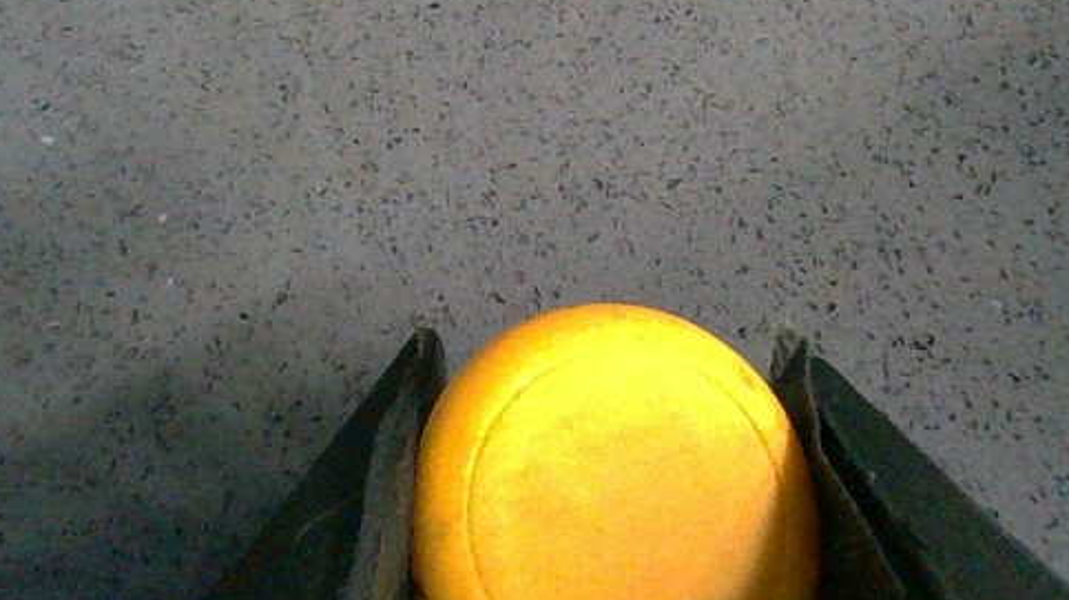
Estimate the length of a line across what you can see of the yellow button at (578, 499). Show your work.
Real size ≈ 3.6 cm
Endpoints: (417, 499), (813, 499)
Size in pixels = 813 − 417 = 396 px
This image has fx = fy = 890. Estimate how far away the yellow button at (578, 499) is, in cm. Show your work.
Depth = focal length × real size ÷ size in pixels = 890 × 3.6 ÷ 396 = 8.1 cm
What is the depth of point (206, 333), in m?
0.177
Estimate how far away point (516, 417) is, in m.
0.080
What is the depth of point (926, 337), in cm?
17.9
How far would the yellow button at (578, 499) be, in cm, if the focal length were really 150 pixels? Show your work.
Depth = focal length × real size ÷ size in pixels = 150 × 3.6 ÷ 396 = 1.4 cm
